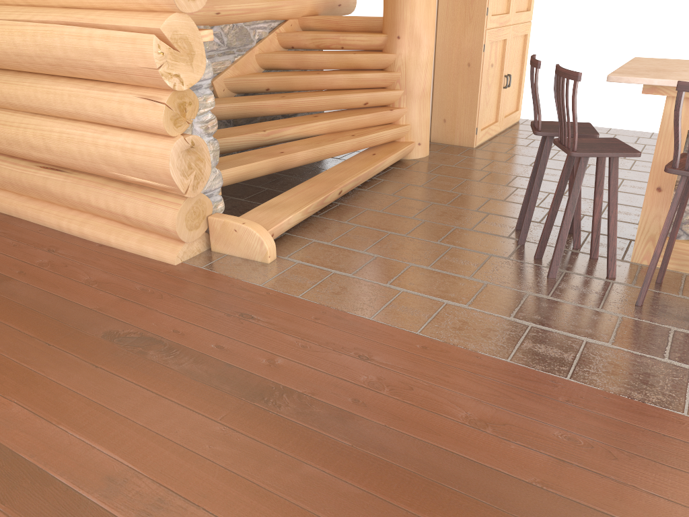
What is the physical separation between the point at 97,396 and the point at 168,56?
205cm

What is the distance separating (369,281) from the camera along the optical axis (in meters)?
3.93

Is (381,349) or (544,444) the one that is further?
(381,349)

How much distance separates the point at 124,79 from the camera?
12.7 ft

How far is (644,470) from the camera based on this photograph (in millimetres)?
2400

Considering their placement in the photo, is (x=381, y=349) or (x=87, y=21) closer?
(x=381, y=349)

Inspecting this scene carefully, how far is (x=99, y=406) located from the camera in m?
2.78

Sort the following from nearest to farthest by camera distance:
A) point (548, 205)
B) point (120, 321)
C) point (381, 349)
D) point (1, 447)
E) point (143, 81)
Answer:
1. point (1, 447)
2. point (381, 349)
3. point (120, 321)
4. point (143, 81)
5. point (548, 205)

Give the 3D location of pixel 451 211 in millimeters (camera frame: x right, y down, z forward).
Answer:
(919, -409, 5141)

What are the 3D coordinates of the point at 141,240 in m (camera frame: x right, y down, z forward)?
(-1.47, -0.13, 4.32)

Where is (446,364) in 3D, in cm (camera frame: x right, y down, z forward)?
(52, 55, 307)

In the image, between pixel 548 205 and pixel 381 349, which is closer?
pixel 381 349

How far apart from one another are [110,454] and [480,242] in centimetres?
300

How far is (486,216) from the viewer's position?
5.02m

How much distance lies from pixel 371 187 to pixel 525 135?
2.97 m

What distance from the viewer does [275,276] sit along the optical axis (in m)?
4.00

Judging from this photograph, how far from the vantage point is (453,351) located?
10.4 feet

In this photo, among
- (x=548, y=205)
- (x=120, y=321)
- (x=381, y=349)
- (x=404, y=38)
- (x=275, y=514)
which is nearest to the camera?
(x=275, y=514)

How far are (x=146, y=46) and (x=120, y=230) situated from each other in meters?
1.46

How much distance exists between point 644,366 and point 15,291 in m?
3.74

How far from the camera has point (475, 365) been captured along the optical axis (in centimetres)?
307

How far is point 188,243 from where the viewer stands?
4228 millimetres

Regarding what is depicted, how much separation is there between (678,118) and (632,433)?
5.48 feet
